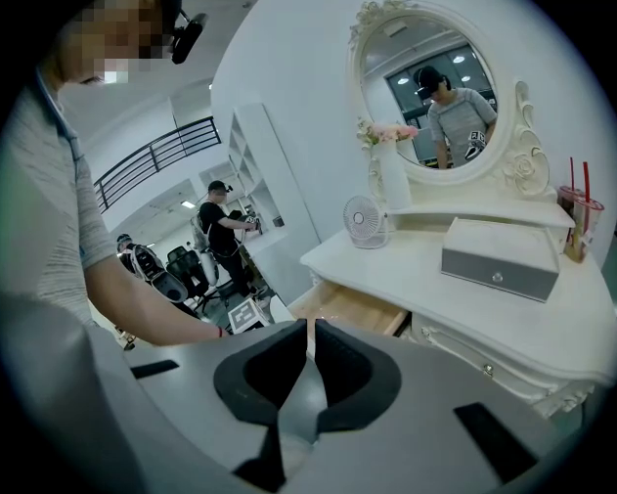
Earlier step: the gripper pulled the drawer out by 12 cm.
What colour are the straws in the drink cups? The straws are red.
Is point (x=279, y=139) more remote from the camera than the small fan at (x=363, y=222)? yes
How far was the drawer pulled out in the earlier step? It was pulled out by 12 cm.
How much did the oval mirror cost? Can't tell from the photo.
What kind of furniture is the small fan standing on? A dressing table.
